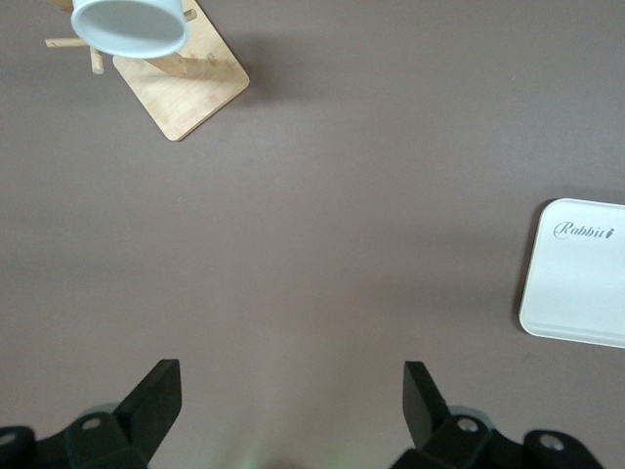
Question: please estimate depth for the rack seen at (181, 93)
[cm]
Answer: 58.8 cm.

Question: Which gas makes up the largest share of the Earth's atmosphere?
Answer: Nitrogen makes up the largest share of the Earth's atmosphere.

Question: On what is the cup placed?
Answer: The cup is on a wooden stand with pegs.

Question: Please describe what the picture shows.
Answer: The picture shows a plain grey-brown surface viewed from above, with a light-coloured cup on a wooden pegged stand, a white rounded object bearing cursive lettering, and two black gripper fingers at the lower edge.

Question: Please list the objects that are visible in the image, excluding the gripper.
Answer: Cup, wooden stand with pegs, white rounded object

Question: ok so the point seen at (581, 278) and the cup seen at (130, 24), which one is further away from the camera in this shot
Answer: The point seen at (581, 278).

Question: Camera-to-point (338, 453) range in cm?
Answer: 67.2 cm.

